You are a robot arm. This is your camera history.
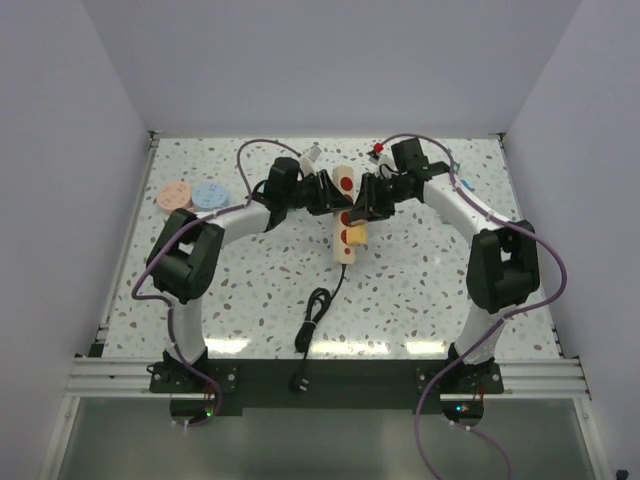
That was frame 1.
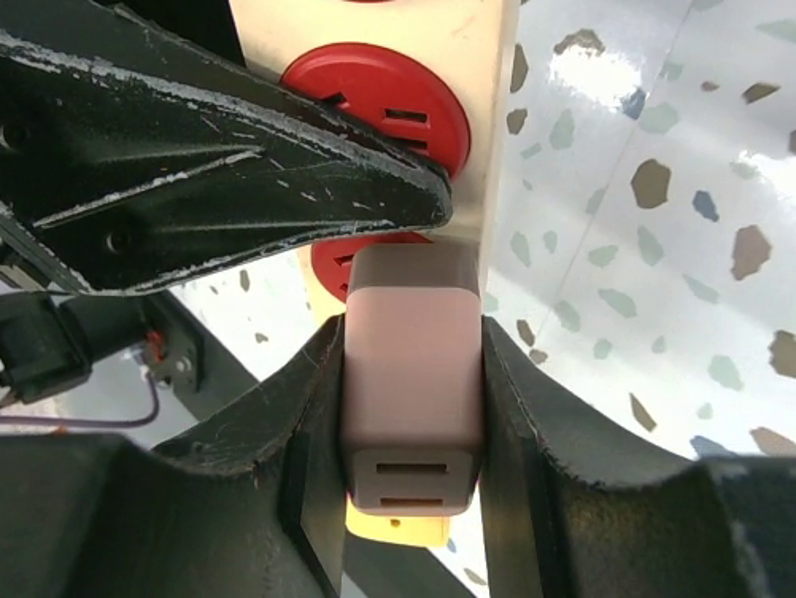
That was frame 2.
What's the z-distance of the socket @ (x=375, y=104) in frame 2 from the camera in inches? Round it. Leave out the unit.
4
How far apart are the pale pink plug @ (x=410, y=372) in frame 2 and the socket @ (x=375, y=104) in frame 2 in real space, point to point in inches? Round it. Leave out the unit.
2
